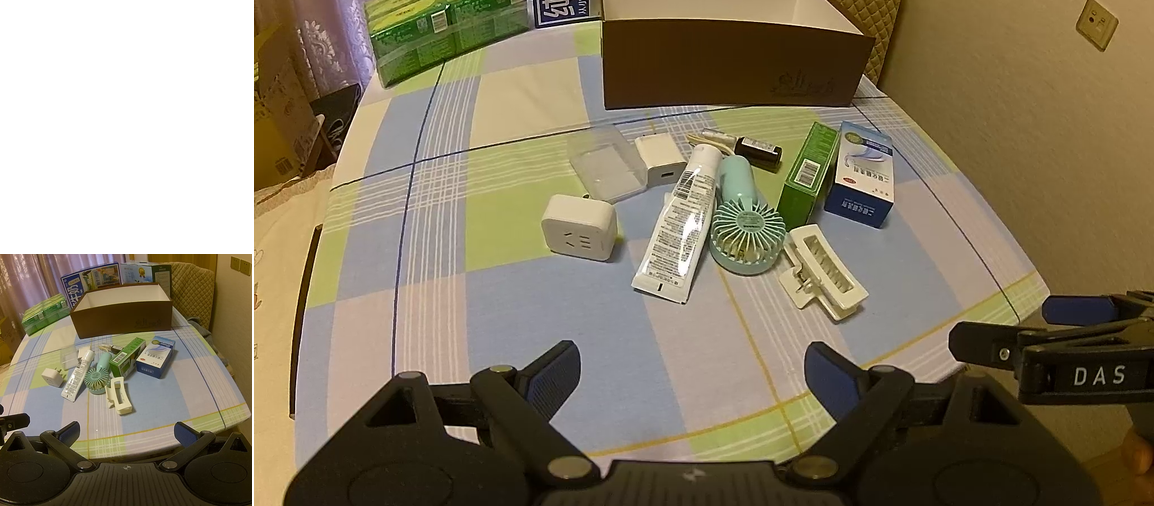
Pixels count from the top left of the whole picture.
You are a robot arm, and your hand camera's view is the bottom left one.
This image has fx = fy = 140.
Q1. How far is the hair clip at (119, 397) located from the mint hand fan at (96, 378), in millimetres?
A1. 73 mm.

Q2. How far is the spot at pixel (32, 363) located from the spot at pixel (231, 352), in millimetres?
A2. 1149 mm.

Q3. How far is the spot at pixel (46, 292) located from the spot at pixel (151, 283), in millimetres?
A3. 1382 mm.

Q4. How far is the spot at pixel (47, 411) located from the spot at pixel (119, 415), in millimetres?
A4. 195 mm.

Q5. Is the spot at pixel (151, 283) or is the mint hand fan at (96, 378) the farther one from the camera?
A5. The spot at pixel (151, 283).

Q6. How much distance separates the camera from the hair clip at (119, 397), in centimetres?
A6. 31.8 cm.

